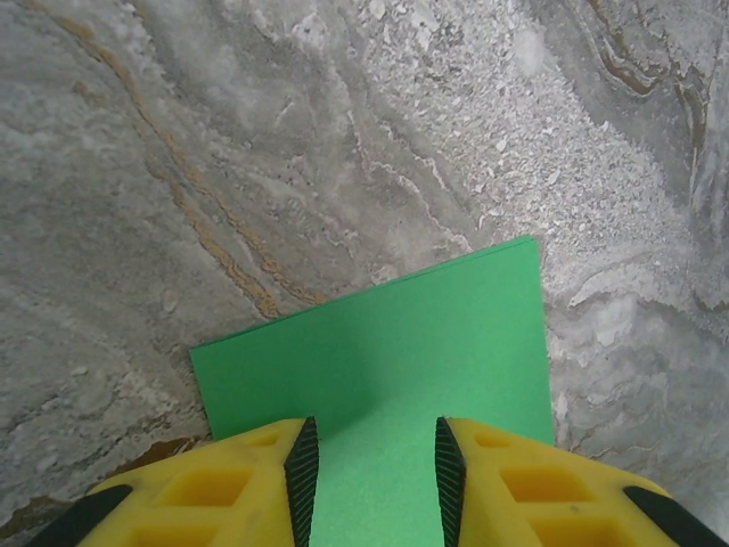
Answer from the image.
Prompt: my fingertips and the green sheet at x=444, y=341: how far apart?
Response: 1.3 in

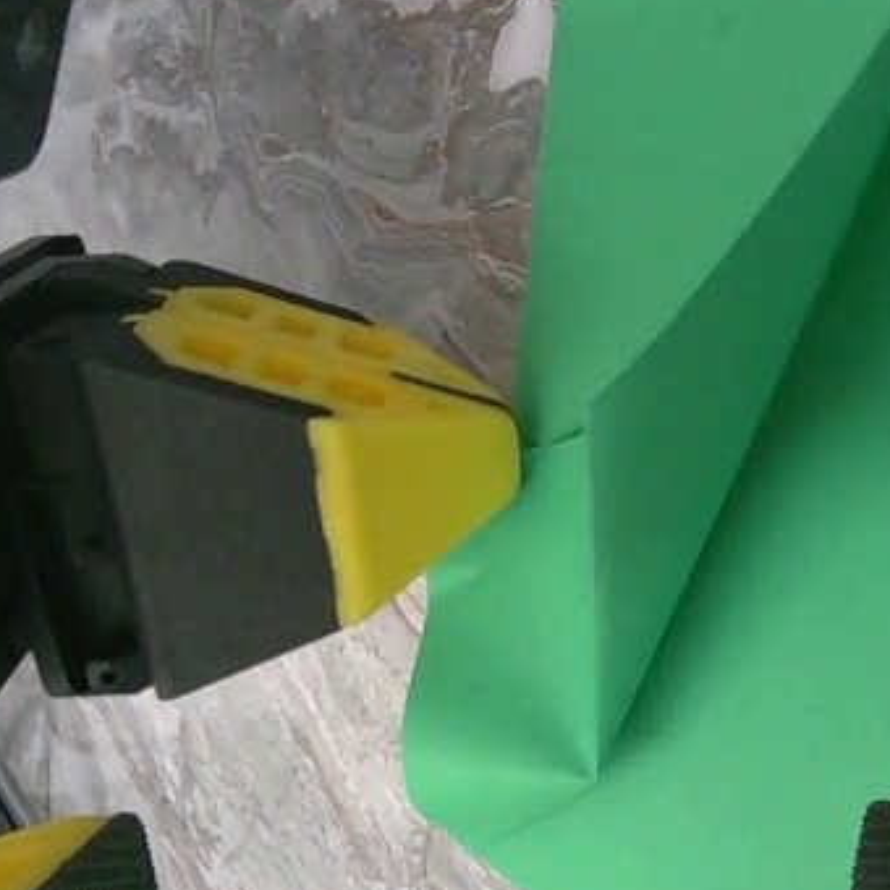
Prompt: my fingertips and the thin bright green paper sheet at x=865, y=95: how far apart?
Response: 4.0 in

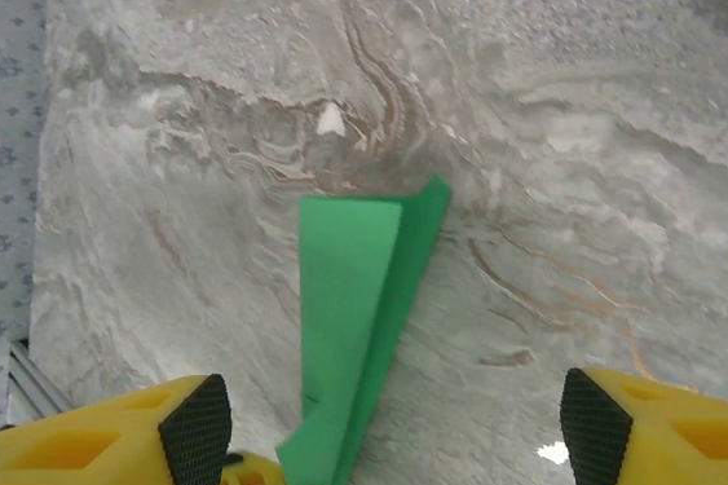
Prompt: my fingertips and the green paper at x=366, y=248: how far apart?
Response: 4.1 in

